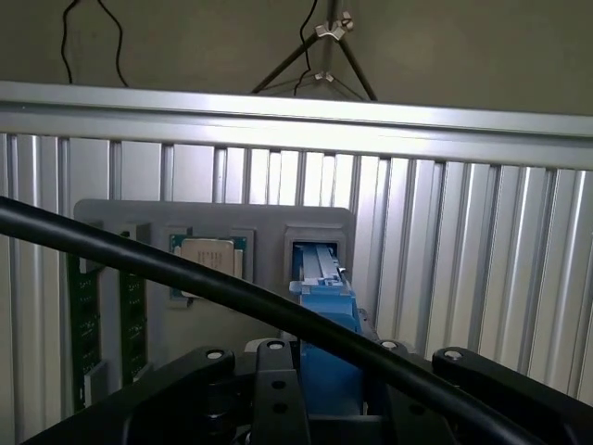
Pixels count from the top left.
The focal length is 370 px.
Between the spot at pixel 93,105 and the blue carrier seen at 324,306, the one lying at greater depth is the spot at pixel 93,105.
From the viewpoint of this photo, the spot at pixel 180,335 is twenty-eight centimetres away.
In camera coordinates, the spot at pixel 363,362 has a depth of nine centimetres.
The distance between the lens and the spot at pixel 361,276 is twenty-seven centimetres.
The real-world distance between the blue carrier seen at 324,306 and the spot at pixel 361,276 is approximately sixteen centimetres.
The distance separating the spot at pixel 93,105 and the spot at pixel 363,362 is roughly twenty-seven centimetres.
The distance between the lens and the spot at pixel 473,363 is ten centimetres.
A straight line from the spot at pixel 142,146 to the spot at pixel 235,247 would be ten centimetres long.
